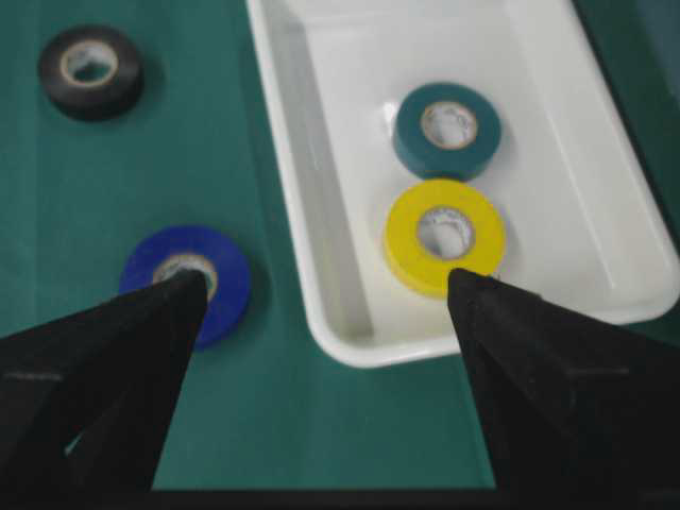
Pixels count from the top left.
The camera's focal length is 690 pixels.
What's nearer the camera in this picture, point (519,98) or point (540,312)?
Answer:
Point (540,312)
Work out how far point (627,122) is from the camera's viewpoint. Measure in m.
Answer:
0.491 m
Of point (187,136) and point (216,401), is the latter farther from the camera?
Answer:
No
